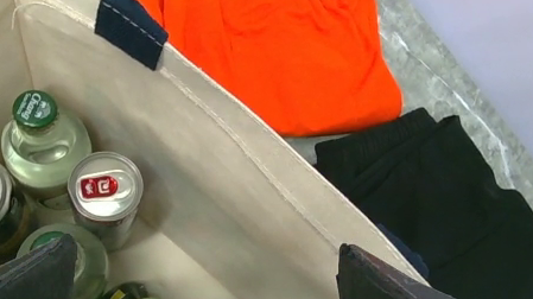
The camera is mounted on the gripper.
Query: Keeping the camera still, which direction would the green cap located at (35, 108) have to move to be centred left-to-right in the image? Answer left or right.
Result: right
Query: is a 0.044 m opening between the fingers wide enough for the green cap located at (35, 108)?
Result: Yep
